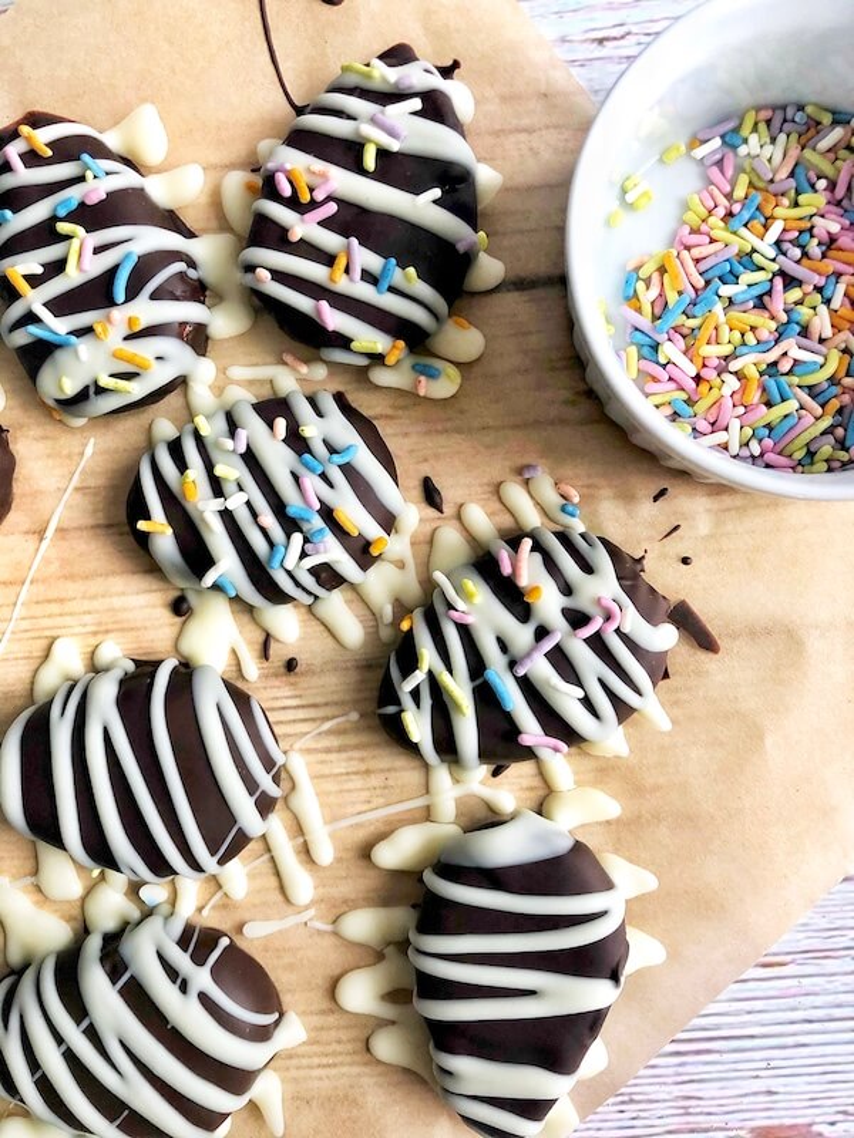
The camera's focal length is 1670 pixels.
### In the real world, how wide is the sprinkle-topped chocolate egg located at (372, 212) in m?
0.045 metres

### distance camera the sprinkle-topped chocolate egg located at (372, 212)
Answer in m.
0.332 metres

